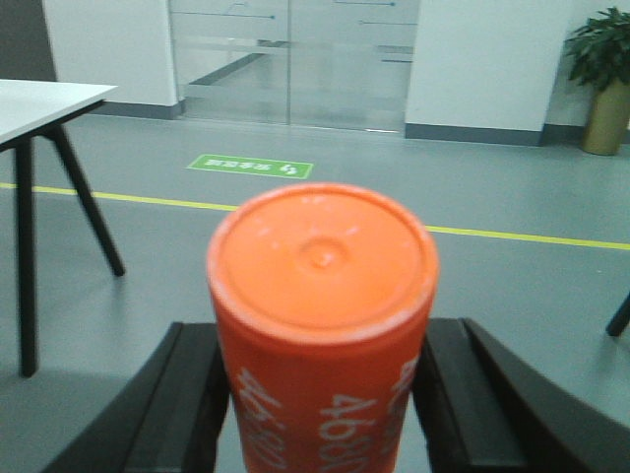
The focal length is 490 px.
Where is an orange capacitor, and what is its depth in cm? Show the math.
Position in the image: (322, 270)
Opposite edges: (219, 328), (424, 328)
Size in the image = 424 - 219 = 205 px
Physical size ≈ 3.7 cm
Distance from the camera = focal length × physical size / size in the image = 490 × 3.7 / 205 = 8.8 cm
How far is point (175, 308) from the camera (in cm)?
181.7
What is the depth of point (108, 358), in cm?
156.6
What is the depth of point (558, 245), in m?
2.29
